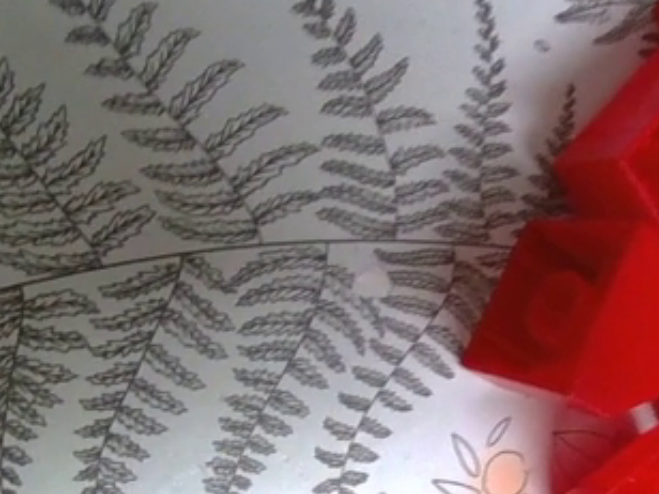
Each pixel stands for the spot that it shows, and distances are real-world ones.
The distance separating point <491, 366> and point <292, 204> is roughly 46 mm.
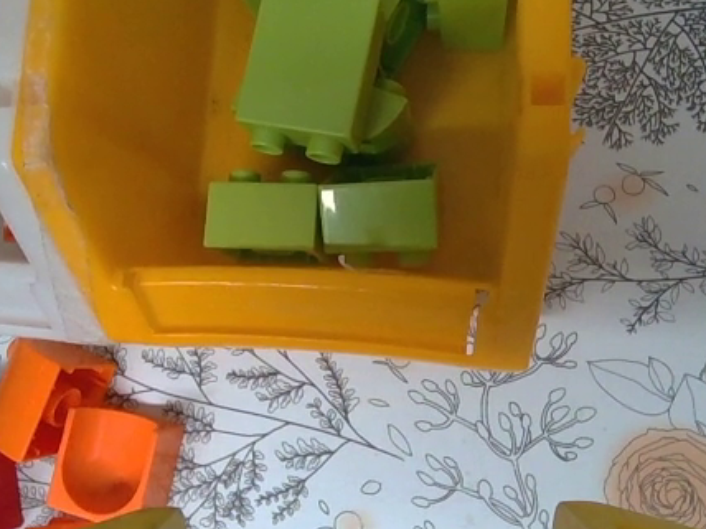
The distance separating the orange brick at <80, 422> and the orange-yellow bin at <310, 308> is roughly 90 mm.
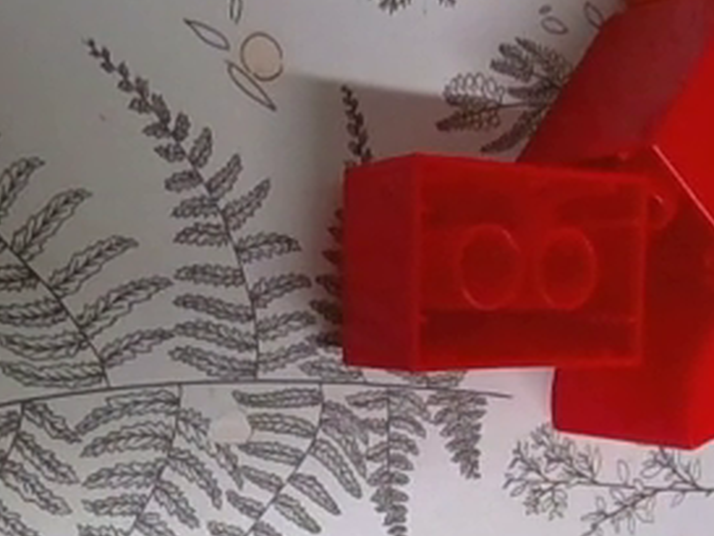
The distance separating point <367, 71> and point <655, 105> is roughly 47 mm.
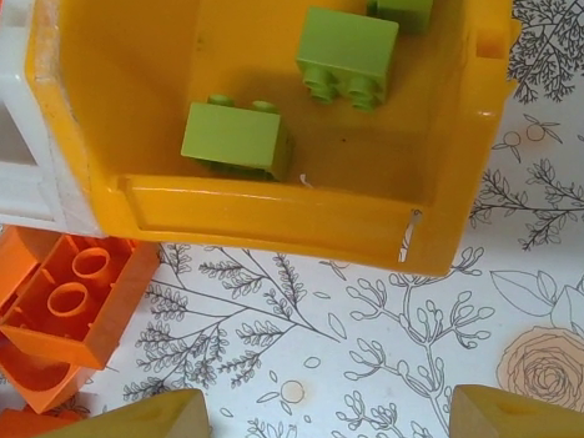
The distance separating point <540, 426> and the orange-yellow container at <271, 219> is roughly 101 mm.
